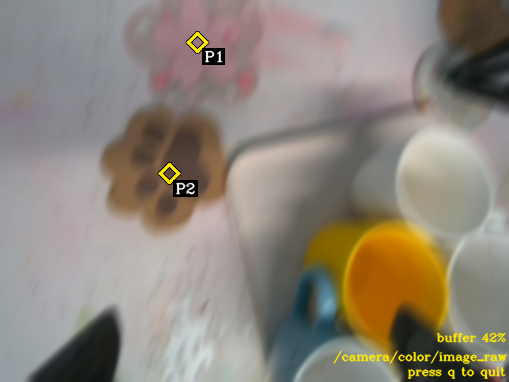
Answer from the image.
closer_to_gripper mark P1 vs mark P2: Mark P2
